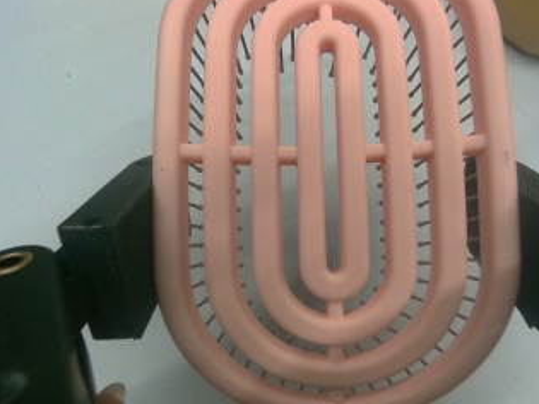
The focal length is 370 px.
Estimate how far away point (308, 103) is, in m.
0.075
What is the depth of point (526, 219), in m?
0.074
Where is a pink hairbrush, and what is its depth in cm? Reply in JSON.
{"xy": [332, 302], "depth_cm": 7.5}
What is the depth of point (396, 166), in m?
0.073
